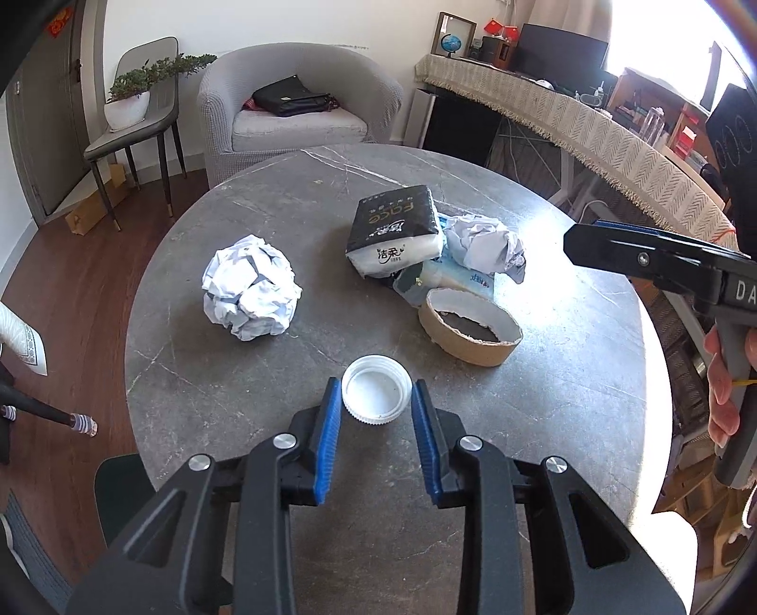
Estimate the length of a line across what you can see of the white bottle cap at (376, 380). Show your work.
True size ≈ 3.2 cm
Edge pixels: (376, 354), (376, 425)
Size in the image = 425 - 354 = 71 px
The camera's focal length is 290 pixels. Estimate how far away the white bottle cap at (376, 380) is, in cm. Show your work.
Distance = focal length * true size / size in the image = 290 * 3.2 / 71 = 13.1 cm
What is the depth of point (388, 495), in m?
0.107
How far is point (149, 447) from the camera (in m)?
0.095
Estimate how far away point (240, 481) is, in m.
0.064
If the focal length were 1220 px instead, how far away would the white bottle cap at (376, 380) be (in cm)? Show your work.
Distance = focal length * true size / size in the image = 1220 * 3.2 / 71 = 55.0 cm
